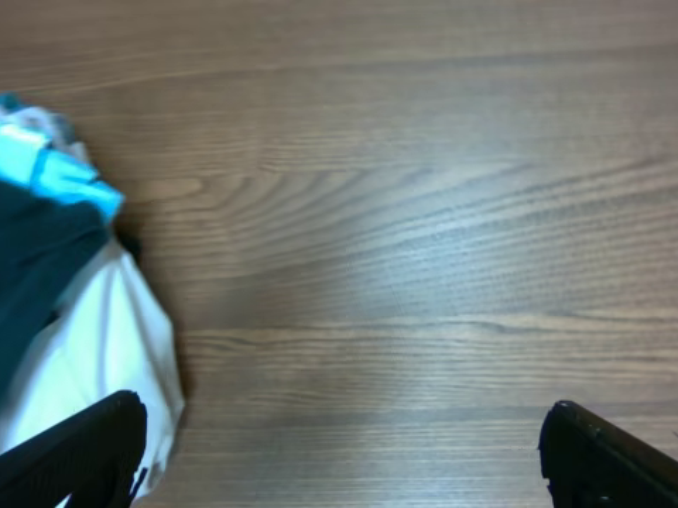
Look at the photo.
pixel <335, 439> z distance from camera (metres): 0.359
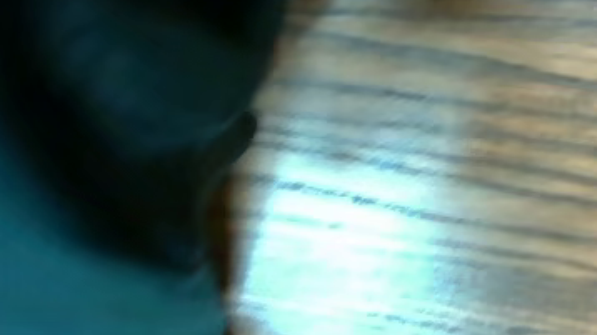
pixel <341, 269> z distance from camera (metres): 0.130
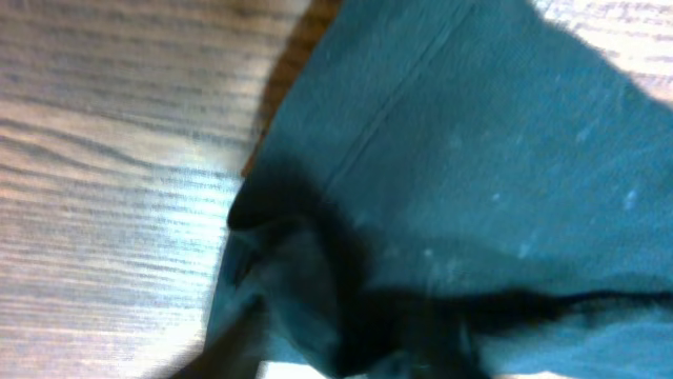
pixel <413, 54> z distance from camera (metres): 0.090
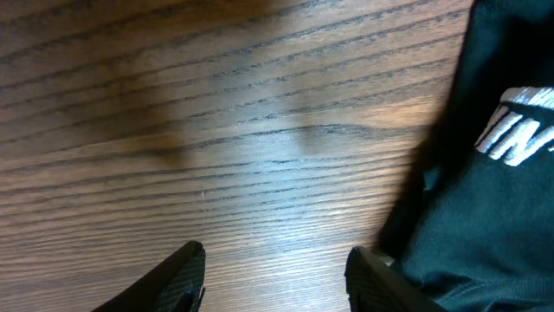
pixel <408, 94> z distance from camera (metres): 0.097
